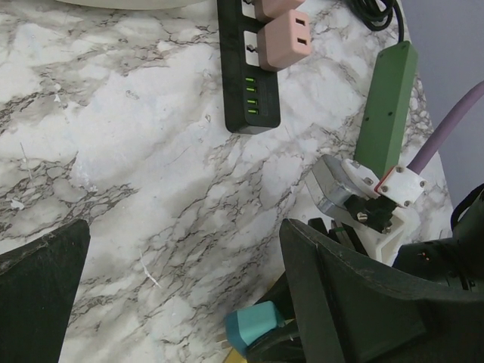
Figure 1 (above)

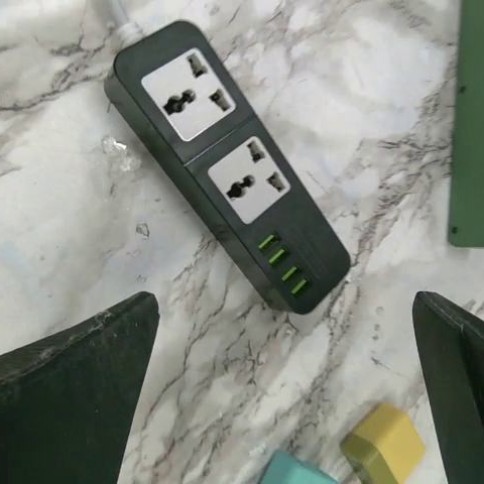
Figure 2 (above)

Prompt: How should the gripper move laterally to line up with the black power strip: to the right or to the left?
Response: Left

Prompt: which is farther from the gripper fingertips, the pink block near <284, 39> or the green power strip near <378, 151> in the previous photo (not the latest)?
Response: The green power strip

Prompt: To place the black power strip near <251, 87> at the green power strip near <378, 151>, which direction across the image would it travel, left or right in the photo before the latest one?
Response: Right

